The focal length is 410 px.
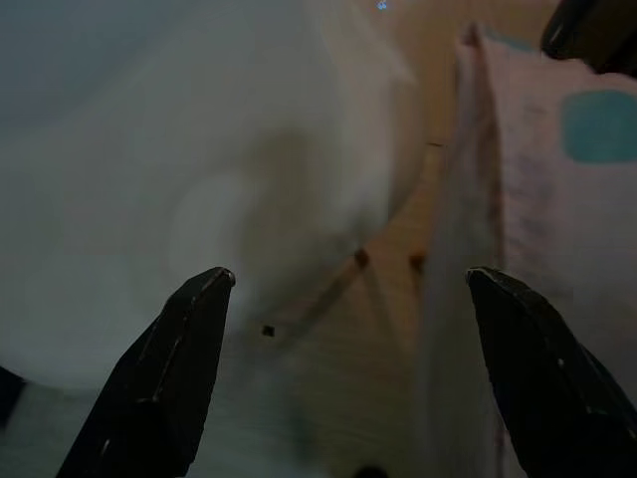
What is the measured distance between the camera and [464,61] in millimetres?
217

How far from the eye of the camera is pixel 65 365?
11.40 inches

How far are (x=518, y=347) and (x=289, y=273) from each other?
245 mm

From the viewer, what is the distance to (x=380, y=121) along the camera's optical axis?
0.356 m

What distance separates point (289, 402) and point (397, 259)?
0.351m

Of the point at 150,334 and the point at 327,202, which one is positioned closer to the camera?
the point at 150,334

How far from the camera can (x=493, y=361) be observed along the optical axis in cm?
9.6

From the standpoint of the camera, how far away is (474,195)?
0.636 ft

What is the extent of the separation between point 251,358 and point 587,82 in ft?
2.408

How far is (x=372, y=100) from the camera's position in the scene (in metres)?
0.366

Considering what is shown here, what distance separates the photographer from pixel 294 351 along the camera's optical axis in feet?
2.623

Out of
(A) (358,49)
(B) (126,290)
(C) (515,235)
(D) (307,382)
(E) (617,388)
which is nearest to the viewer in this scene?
(E) (617,388)

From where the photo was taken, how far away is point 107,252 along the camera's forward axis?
0.328 m

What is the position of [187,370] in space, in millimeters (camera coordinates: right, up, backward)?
(-26, -25, -78)

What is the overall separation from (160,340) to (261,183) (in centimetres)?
28.8

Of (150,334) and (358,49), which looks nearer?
(150,334)

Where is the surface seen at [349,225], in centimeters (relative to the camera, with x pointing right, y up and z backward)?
(2.3, 1.1, -33.3)

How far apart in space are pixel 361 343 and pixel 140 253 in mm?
554

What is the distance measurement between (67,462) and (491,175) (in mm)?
180

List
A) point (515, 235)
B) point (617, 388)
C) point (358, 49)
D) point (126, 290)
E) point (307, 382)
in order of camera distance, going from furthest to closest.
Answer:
point (307, 382), point (358, 49), point (126, 290), point (515, 235), point (617, 388)

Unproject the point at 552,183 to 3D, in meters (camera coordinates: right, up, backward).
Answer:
(0.097, 0.023, -0.169)

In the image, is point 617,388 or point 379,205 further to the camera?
point 379,205

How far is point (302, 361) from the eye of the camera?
31.40 inches
